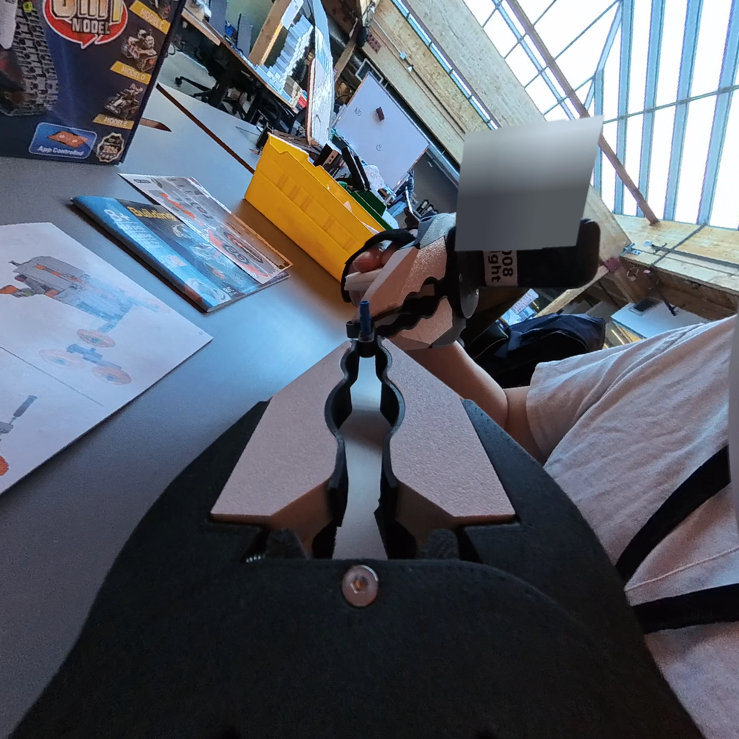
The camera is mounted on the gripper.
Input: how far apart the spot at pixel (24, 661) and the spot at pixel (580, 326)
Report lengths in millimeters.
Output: 1251 millimeters
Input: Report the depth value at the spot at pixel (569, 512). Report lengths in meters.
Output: 0.064 meters
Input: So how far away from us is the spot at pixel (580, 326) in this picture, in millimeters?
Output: 1026 millimeters
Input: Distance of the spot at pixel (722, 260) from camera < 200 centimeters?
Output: nope
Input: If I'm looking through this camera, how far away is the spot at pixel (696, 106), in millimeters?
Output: 4395 millimeters
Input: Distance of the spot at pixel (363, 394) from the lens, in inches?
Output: 13.9 inches
